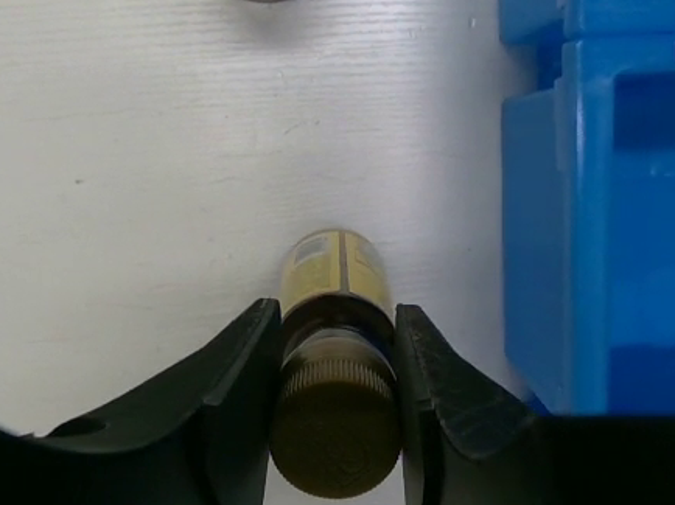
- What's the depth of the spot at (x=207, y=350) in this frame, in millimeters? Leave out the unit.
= 112
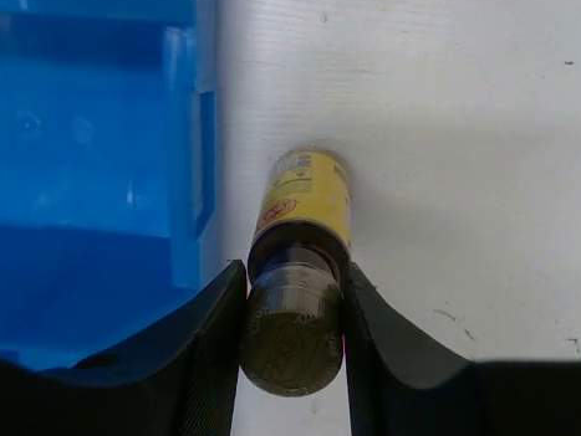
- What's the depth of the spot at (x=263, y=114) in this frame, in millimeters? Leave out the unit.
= 269
